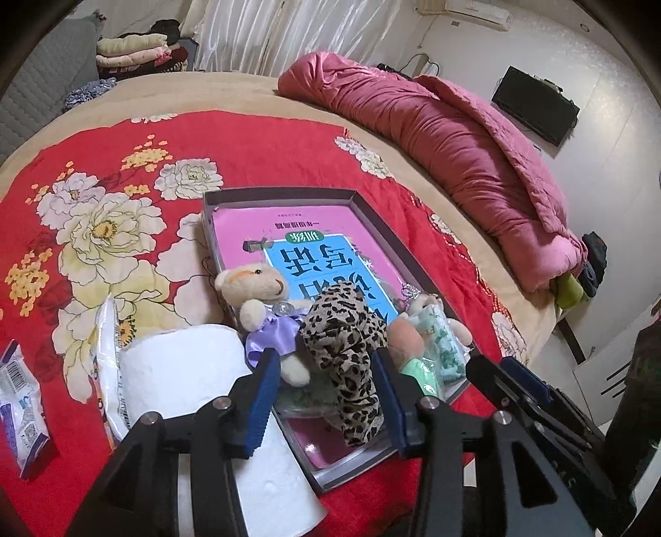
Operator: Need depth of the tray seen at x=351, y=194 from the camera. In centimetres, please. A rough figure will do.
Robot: 36 centimetres.
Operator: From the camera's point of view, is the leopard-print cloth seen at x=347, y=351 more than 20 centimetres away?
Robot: No.
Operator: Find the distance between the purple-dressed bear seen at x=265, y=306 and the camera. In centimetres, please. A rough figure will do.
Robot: 16 centimetres.
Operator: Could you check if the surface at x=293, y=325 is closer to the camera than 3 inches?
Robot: No.
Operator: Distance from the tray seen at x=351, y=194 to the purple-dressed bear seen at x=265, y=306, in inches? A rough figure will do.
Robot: 10 inches.
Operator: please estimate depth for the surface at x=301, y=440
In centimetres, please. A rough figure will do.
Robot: 16 centimetres.
